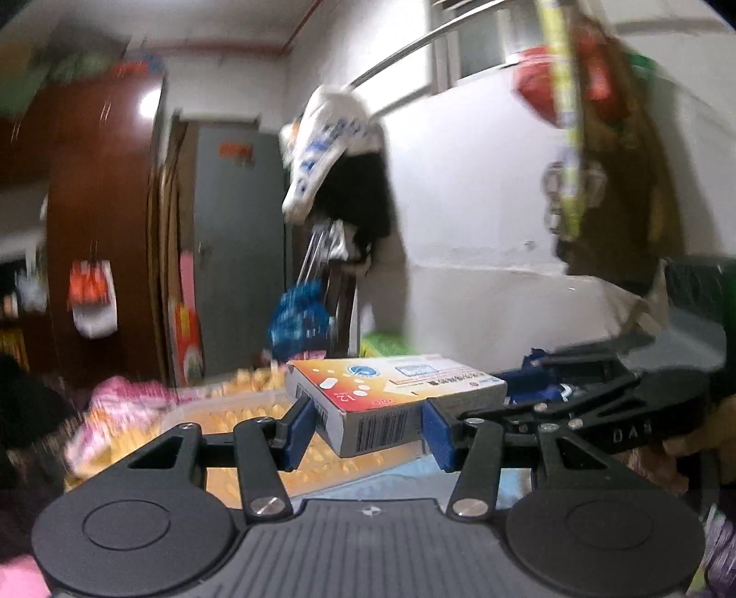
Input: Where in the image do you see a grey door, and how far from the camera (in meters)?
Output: [239, 239], 2.44 meters
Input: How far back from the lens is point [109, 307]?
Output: 1.70 meters
